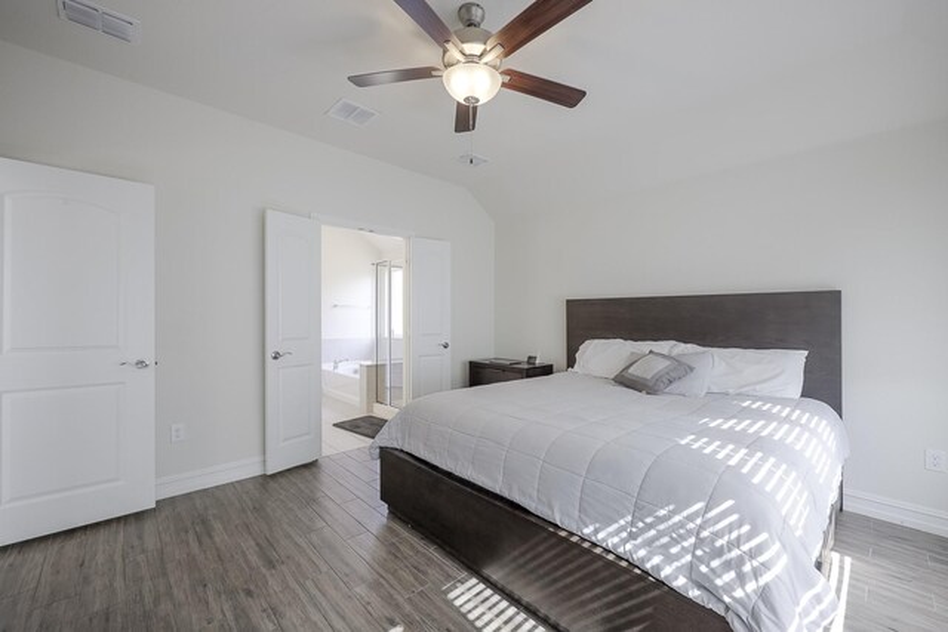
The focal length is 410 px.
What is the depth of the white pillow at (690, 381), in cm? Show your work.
Edges: (664, 391), (707, 390)
True span ≈ 28.2 cm
Span in the image = √((707 − 664)² + (391 − 390)²) = 43 px
Depth = focal length × true span / span in the image = 410 × 28.2 / 43 = 268.9 cm
